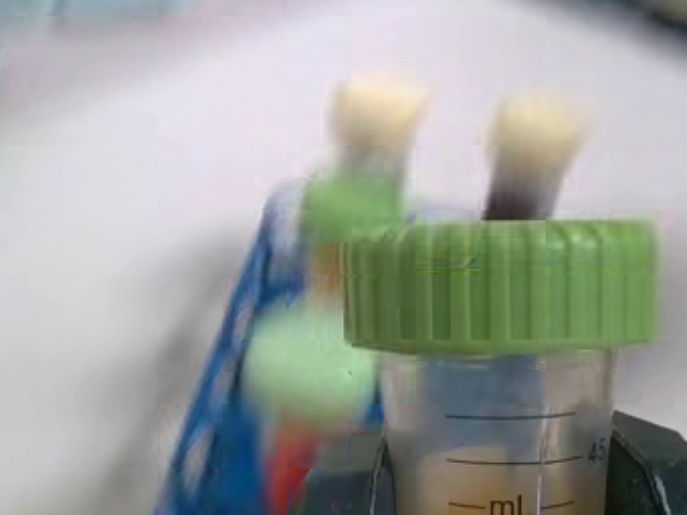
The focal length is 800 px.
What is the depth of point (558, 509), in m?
0.082
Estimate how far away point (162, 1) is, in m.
0.612
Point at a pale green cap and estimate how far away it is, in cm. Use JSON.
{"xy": [504, 285], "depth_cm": 7.2}
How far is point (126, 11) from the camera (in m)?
0.605
